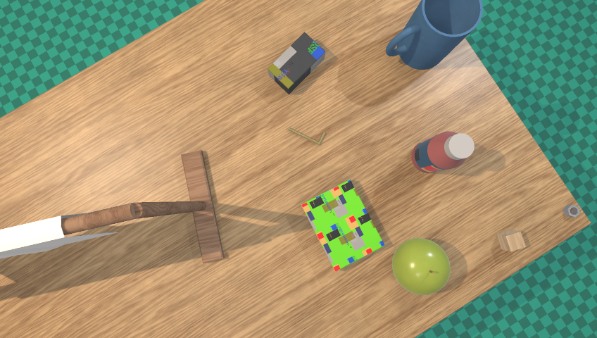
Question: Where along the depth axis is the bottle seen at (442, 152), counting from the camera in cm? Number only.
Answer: 41.9

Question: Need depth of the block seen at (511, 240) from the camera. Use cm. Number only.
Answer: 47.6

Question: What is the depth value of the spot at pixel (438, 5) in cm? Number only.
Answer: 47.4

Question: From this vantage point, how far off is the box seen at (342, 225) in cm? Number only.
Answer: 47.8

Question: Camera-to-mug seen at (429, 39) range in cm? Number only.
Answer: 43.5

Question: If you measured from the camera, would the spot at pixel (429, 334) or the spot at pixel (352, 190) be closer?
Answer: spot at pixel (352, 190)

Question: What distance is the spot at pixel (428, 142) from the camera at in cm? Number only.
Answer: 44.9

